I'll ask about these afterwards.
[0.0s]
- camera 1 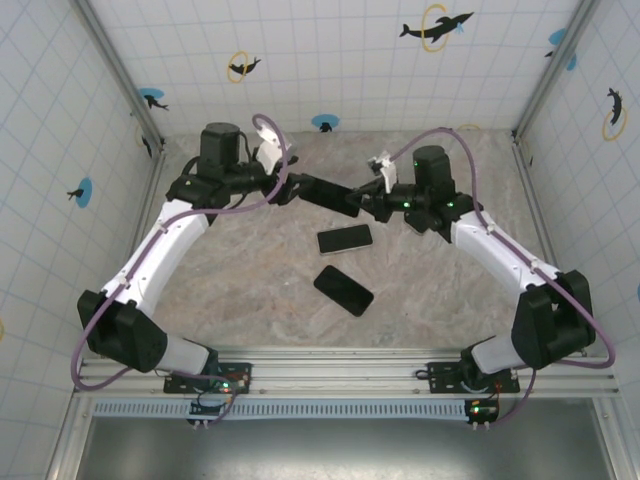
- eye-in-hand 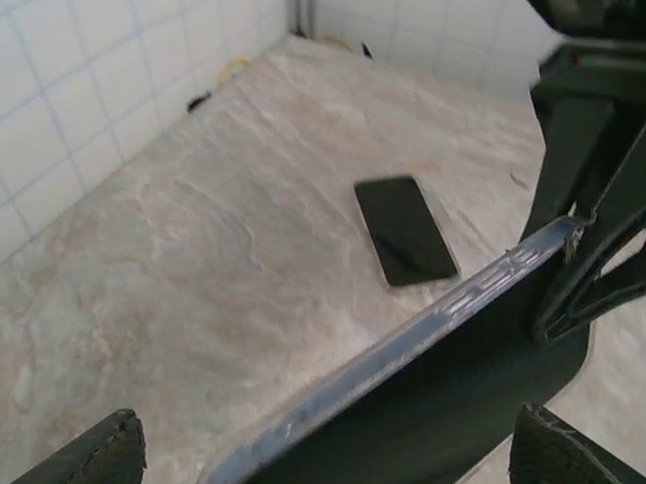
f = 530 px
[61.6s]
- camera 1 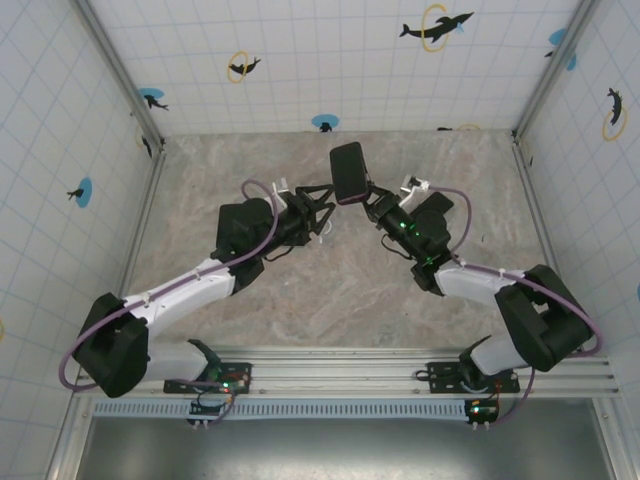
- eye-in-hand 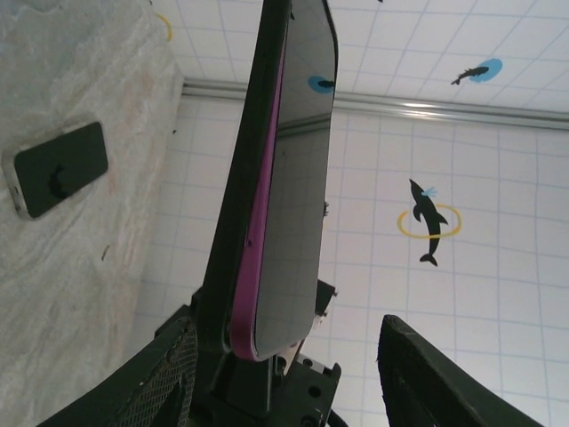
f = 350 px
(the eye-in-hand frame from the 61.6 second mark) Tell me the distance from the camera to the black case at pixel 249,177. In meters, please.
0.105 meters

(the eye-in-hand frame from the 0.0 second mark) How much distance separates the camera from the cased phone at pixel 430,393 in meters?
0.147 meters

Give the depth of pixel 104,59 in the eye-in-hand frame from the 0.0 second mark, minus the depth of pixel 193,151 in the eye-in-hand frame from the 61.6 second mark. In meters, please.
-0.226 meters

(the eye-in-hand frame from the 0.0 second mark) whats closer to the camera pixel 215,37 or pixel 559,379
Pixel 559,379

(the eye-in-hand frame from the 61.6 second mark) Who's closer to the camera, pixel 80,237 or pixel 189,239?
Pixel 80,237

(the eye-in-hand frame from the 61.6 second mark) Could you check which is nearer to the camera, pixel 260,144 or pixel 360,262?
Pixel 260,144

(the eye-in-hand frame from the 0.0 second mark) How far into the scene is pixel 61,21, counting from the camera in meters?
0.500 meters

